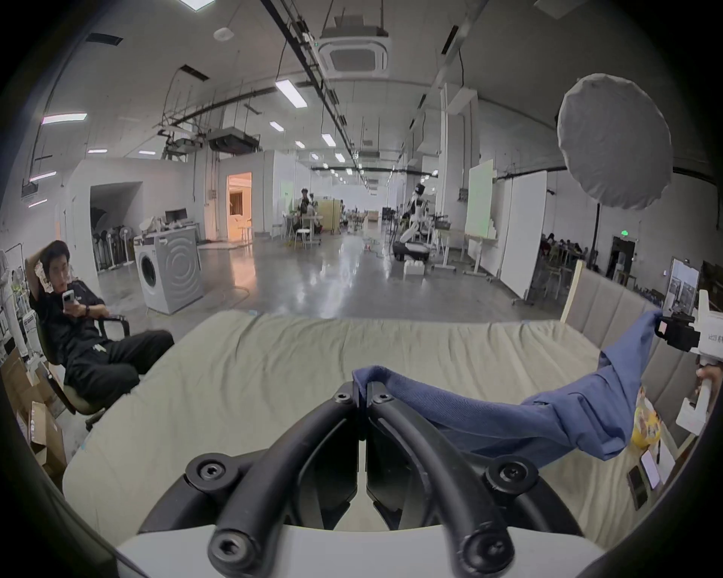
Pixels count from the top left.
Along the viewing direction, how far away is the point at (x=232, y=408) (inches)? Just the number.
16.9
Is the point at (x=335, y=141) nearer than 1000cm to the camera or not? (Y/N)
Y
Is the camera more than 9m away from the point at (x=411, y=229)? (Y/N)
N
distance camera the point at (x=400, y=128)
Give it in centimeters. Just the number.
630.1
